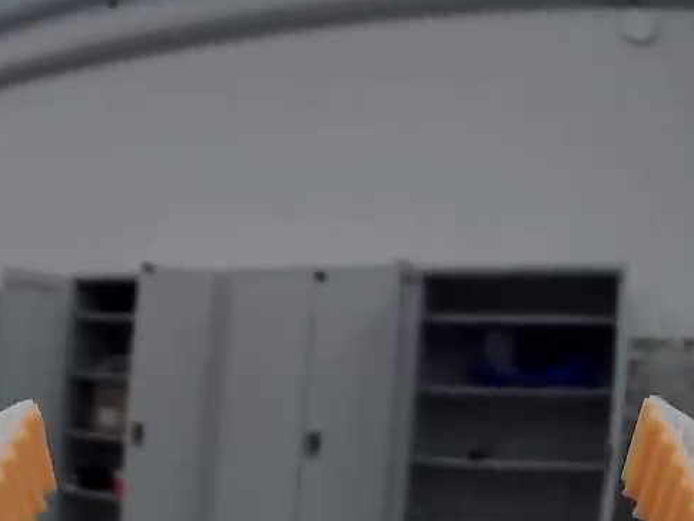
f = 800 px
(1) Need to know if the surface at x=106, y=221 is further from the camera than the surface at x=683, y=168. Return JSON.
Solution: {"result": true}
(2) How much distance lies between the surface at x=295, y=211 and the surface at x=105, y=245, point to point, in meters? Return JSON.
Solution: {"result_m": 1.19}
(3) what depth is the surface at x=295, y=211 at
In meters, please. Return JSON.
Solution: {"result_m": 4.25}
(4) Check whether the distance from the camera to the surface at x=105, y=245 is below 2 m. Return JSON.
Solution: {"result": false}
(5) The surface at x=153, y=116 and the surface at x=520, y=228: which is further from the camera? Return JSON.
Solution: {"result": "surface at x=153, y=116"}
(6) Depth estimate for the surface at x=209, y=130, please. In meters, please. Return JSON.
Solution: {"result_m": 4.50}
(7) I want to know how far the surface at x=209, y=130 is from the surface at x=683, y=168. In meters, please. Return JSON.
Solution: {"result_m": 2.67}
